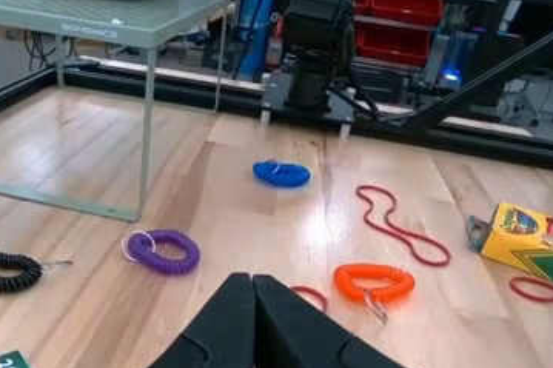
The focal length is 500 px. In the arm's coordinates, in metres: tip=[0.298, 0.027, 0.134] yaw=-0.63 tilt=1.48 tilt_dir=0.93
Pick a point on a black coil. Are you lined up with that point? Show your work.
Black coil: at (6, 285)
Where the gripper would land if it went straight down: below the picture
Gap right in the picture: about -0.128 m
Gap up in the picture: about 0.175 m
Picture right, in the arm's axes = (cos(yaw), sin(yaw)) = (cos(-0.63), sin(-0.63)) = (0.808, -0.589)
Picture up, in the arm's axes = (-sin(yaw), cos(yaw)) = (0.589, 0.808)
Move = gap right * picture right + gap up * picture up = -0.128 * (0.808, -0.589) + 0.175 * (0.589, 0.808) = (0.000, 0.217) m
Target = tip + move = (0.298, 0.027) + (0.000, 0.217) = (0.298, 0.244) m
Distance to move = sqrt(0.000^2 + 0.217^2) = 0.217 m
Lined up (within 0.02 m)? 0.217 >= 0.02, so no
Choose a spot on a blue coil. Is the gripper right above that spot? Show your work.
Blue coil: at (287, 176)
Where the gripper would land if it went straight down: below the picture
Gap right in the picture: about 0.080 m
Gap up in the picture: about 0.389 m
Picture right, in the arm's axes = (cos(yaw), sin(yaw)) = (cos(-0.63), sin(-0.63)) = (0.808, -0.589)
Picture up, in the arm's axes = (-sin(yaw), cos(yaw)) = (0.589, 0.808)
Move = gap right * picture right + gap up * picture up = 0.080 * (0.808, -0.589) + 0.389 * (0.589, 0.808) = (0.294, 0.267) m
Target = tip + move = (0.298, 0.027) + (0.294, 0.267) = (0.592, 0.294) m
Distance to move = sqrt(0.294^2 + 0.267^2) = 0.397 m
Lined up (within 0.02 m)? 0.397 >= 0.02, so no
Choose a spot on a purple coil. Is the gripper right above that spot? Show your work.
Purple coil: at (160, 264)
Where the gripper would land if it went straight down: below the picture
Gap right in the picture: about -0.033 m
Gap up in the picture: about 0.218 m
Picture right, in the arm's axes = (cos(yaw), sin(yaw)) = (cos(-0.63), sin(-0.63)) = (0.808, -0.589)
Picture up, in the arm's axes = (-sin(yaw), cos(yaw)) = (0.589, 0.808)
Move = gap right * picture right + gap up * picture up = -0.033 * (0.808, -0.589) + 0.218 * (0.589, 0.808) = (0.102, 0.196) m
Target = tip + move = (0.298, 0.027) + (0.102, 0.196) = (0.400, 0.223) m
Distance to move = sqrt(0.102^2 + 0.196^2) = 0.221 m
Lined up (within 0.02 m)? 0.221 >= 0.02, so no
